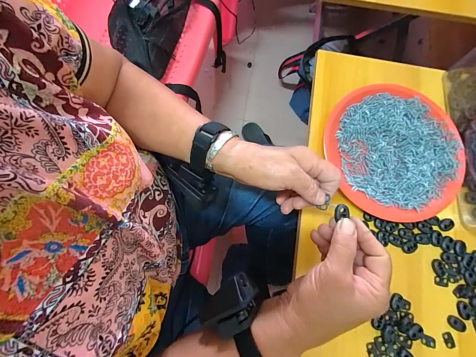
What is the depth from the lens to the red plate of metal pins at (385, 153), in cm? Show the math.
Edges: (323, 153), (464, 153)
True span parallel to the image plane ≈ 20.4 cm
Span in pixels = 464 - 323 = 141 px
Focal length ≈ 250 px
Distance = focal length · true span / span in pixels = 250 · 20.4 / 141 = 36.2 cm
